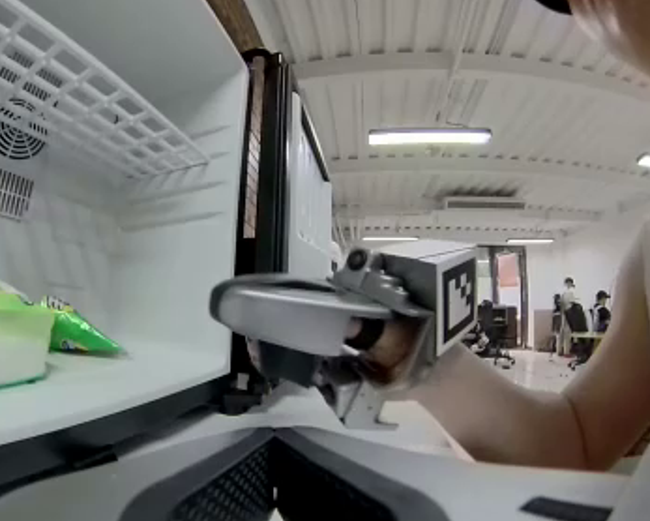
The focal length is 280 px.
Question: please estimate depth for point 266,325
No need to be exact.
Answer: 13 centimeters.

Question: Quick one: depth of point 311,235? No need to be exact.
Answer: The depth is 52 centimeters.

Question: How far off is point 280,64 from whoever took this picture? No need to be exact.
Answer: 38 centimeters or so.

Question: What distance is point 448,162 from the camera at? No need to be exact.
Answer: Depth: 362 centimeters.

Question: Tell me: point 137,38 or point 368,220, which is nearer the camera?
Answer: That's point 137,38.

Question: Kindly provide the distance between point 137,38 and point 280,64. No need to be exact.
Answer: It's about 20 centimeters.

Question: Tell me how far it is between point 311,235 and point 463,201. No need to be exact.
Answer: Looks like 456 centimeters.

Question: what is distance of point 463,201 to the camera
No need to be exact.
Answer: Depth: 440 centimeters.

